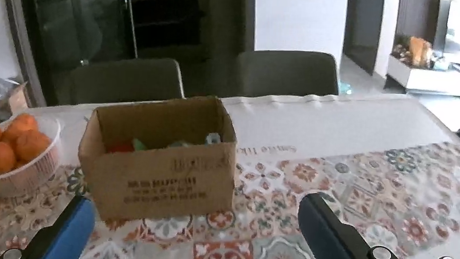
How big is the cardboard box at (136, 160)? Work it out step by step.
Actual size ≈ 22.6 cm
Edge pixels: (82, 166), (235, 152)
Apparent size = √((235 − 82)² + (166 − 152)²) = 154 px
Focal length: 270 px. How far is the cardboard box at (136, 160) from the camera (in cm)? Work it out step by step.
Distance from the camera = focal length × actual size ÷ apparent size = 270 × 22.6 ÷ 154 = 39.6 cm
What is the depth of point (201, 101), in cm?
49.5
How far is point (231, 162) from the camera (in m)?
0.393
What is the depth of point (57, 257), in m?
0.080
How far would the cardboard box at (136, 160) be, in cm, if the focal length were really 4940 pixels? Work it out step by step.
Distance from the camera = focal length × actual size ÷ apparent size = 4940 × 22.6 ÷ 154 = 725.0 cm
